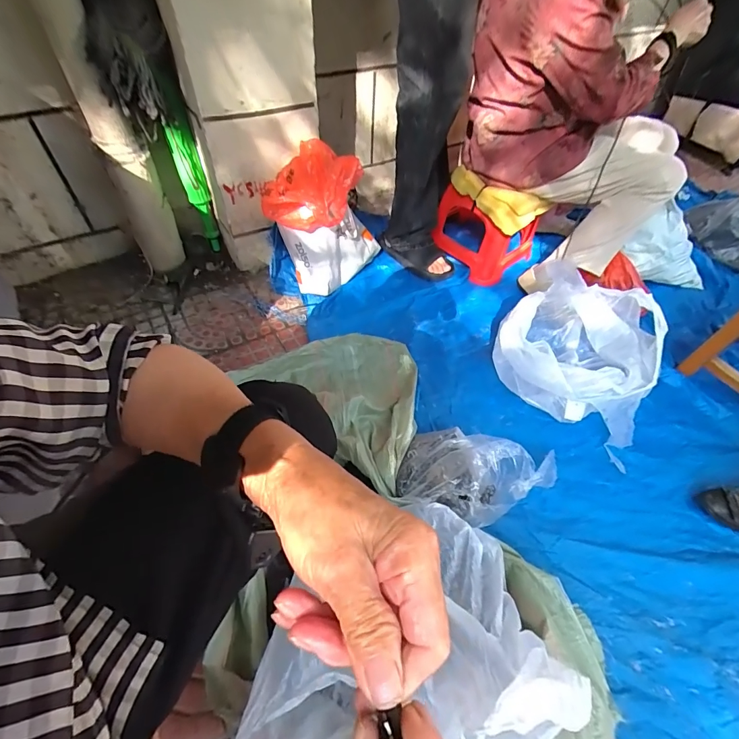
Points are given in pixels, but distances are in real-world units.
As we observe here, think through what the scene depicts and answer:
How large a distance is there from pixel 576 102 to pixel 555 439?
2.557 ft

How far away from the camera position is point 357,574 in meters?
0.17

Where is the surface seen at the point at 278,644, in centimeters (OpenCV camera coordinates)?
(-11.3, 34.3, 48.2)

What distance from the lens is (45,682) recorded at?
0.21 meters

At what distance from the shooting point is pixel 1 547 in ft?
0.66

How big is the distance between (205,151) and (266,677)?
3.595 ft

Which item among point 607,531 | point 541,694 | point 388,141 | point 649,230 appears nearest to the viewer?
point 541,694

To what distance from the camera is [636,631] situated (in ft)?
2.22

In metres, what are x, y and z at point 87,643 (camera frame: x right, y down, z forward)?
(-0.225, 0.219, 0.308)

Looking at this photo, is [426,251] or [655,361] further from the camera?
[426,251]

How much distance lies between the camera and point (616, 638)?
66.5 centimetres

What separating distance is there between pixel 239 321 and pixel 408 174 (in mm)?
658

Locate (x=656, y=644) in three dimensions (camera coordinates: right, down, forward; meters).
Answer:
(0.496, 0.476, 0.668)

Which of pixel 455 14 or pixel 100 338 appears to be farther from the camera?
pixel 455 14

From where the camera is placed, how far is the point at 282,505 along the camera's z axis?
189 millimetres

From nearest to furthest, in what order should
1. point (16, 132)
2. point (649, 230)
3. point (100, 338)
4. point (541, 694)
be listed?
point (100, 338)
point (541, 694)
point (16, 132)
point (649, 230)

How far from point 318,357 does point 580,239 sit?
32.36 inches

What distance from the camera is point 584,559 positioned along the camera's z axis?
75.4 cm

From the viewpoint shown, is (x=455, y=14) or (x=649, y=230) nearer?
(x=455, y=14)

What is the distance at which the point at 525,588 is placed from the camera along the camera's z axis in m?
0.64

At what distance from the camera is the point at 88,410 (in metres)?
0.26

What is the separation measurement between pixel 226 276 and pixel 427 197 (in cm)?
66.4

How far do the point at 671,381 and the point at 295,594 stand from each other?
3.873ft
